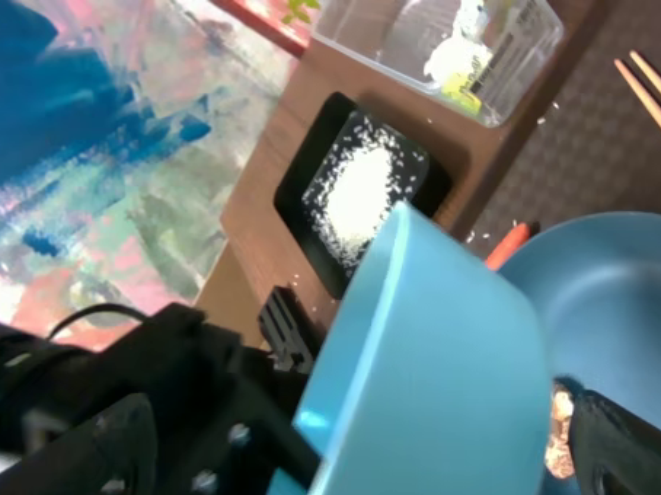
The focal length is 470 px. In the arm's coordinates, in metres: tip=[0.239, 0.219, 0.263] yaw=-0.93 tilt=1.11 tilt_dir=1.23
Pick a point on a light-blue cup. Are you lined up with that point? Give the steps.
Light-blue cup: pixel (421, 420)
Spot straight below the gripper: (366, 432)
Gap right in the image ≈ 0.009 m
Gap up in the image ≈ 0.002 m
Image right, in the arm's axes = (cos(yaw), sin(yaw)) = (cos(-0.93), sin(-0.93)) = (0.598, -0.802)
Image up, in the arm's axes = (-sin(yaw), cos(yaw)) = (0.802, 0.598)
Move = gap right · image right + gap up · image up = 0.009 · (0.598, -0.802) + 0.002 · (0.802, 0.598) = (0.007, -0.006) m
Target = tip + move = (0.239, 0.219) + (0.007, -0.006) = (0.246, 0.213) m
Length of the move = √(0.007² + (-0.006)²) = 0.009 m
Lined up (within 0.02 m)? 0.009 < 0.02, so yes
